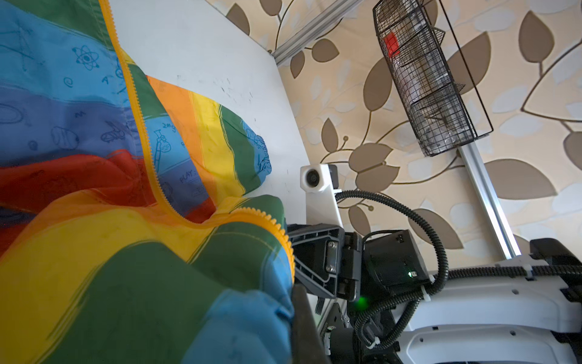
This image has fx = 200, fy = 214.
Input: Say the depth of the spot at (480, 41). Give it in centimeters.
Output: 50.7 cm
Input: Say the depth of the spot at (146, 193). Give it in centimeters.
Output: 20.5 cm
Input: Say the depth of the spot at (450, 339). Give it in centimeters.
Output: 27.6 cm
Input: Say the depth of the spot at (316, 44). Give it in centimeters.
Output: 70.5 cm
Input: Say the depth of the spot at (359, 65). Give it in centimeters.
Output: 64.5 cm
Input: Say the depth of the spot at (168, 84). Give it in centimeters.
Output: 28.7 cm
